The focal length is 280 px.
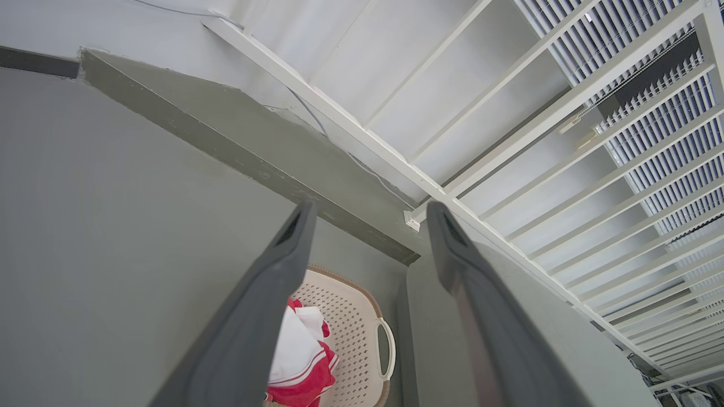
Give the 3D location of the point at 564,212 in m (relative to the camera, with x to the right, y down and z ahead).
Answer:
(0.836, 0.074, 1.109)

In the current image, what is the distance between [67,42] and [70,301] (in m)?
0.518

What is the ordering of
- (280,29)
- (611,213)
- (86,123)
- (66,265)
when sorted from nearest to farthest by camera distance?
1. (66,265)
2. (86,123)
3. (280,29)
4. (611,213)

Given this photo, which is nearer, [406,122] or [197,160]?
[197,160]

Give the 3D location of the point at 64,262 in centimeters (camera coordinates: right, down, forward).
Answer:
(-44.4, 10.2, 39.1)

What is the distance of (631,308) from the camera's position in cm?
140.8

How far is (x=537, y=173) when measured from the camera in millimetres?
1114

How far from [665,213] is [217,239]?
1.613m

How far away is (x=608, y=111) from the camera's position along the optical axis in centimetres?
82.7

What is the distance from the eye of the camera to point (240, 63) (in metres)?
0.781

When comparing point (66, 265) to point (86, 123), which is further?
point (86, 123)

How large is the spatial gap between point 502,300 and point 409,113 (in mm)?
1040

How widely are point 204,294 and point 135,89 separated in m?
0.489

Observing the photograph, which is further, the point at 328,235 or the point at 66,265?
the point at 328,235

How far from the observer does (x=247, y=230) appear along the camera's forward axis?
0.644 m

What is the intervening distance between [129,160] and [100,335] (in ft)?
1.126

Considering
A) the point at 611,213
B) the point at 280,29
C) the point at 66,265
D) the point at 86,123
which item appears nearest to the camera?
the point at 66,265

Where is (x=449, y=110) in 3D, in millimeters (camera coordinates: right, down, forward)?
(334, -315, 1028)

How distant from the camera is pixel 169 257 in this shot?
497mm

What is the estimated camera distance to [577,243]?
1180 millimetres

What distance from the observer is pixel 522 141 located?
2.787 ft

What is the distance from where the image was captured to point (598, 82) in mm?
731

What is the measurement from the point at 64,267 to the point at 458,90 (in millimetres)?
1100
